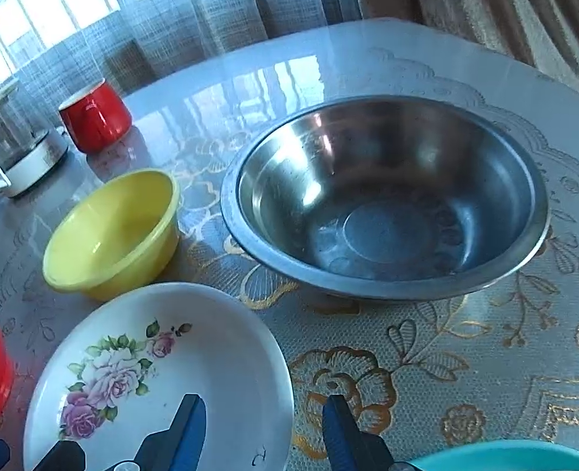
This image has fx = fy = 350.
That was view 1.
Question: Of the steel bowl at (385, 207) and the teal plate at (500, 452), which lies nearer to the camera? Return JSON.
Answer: {"result": "teal plate"}

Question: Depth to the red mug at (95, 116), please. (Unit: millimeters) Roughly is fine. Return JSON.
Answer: {"result_mm": 394}

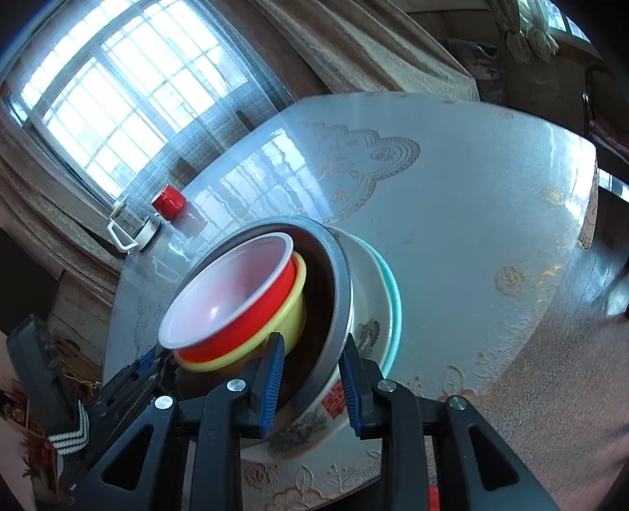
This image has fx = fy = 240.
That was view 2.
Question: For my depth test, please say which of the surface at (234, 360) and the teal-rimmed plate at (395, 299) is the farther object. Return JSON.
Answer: {"result": "teal-rimmed plate at (395, 299)"}

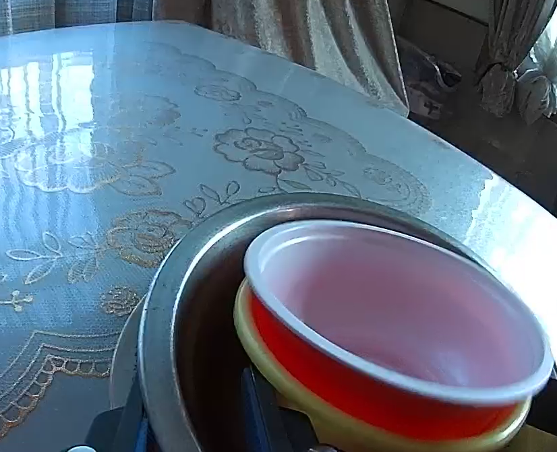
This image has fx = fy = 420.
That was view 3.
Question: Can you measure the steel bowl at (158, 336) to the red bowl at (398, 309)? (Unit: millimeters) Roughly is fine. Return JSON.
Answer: {"result_mm": 107}

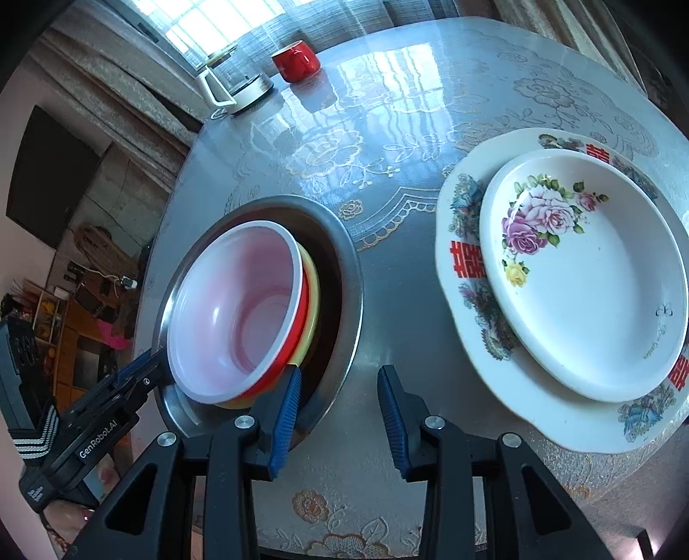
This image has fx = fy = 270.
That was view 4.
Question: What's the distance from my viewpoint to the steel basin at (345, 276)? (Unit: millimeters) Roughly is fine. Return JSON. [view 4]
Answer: {"result_mm": 122}

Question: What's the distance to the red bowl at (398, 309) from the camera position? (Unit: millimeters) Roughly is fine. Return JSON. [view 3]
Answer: {"result_mm": 171}

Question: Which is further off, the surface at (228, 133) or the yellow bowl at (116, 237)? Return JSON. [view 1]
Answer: {"result": "surface at (228, 133)"}

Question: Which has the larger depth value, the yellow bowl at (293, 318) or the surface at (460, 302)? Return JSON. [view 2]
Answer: {"result": "surface at (460, 302)"}

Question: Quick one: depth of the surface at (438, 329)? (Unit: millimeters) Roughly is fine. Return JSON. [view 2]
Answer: {"result_mm": 150}

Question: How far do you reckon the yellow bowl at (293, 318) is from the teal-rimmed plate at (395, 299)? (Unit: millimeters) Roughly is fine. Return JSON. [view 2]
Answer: {"result_mm": 62}

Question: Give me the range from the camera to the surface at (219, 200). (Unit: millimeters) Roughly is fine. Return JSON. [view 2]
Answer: {"result_mm": 497}

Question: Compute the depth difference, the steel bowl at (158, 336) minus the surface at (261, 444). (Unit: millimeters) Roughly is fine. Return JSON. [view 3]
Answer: {"result_mm": 24}

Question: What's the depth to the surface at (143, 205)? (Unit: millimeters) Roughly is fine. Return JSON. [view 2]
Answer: {"result_mm": 941}

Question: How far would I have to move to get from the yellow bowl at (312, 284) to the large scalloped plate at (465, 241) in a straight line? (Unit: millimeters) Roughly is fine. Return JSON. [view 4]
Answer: {"result_mm": 80}

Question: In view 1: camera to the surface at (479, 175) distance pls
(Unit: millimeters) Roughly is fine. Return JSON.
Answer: {"result_mm": 191}

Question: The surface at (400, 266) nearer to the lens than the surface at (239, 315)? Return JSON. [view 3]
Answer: {"result": false}

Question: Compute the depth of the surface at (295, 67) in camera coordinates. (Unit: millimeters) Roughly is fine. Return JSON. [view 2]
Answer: {"result_mm": 765}

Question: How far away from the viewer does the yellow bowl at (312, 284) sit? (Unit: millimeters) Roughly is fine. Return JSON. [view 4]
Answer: {"result_mm": 129}

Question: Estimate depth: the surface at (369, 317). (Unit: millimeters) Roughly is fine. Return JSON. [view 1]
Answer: {"result_mm": 175}

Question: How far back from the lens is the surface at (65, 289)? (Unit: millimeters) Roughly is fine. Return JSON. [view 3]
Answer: {"result_mm": 197}

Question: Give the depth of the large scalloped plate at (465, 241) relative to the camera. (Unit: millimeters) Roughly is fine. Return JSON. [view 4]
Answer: {"result_mm": 121}

